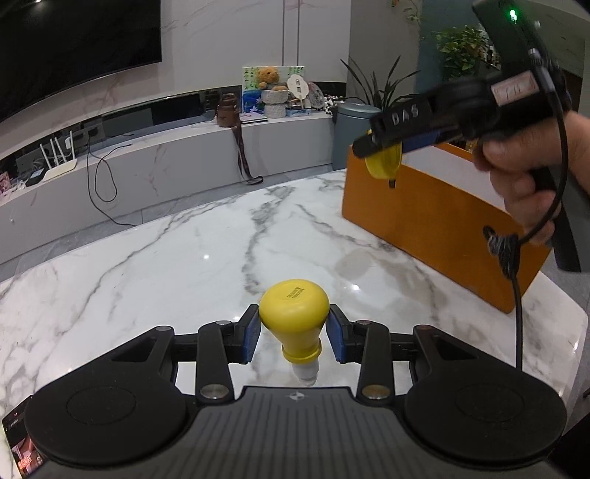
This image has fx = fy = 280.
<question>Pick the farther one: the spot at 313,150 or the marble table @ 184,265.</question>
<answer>spot at 313,150</answer>
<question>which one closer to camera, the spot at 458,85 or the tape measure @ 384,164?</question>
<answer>spot at 458,85</answer>
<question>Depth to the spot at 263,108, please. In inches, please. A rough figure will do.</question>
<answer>57</answer>
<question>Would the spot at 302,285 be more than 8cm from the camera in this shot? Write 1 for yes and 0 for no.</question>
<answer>1</answer>
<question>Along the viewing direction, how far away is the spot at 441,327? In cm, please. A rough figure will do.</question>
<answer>26</answer>
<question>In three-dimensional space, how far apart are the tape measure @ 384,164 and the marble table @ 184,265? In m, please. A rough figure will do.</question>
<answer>0.26</answer>
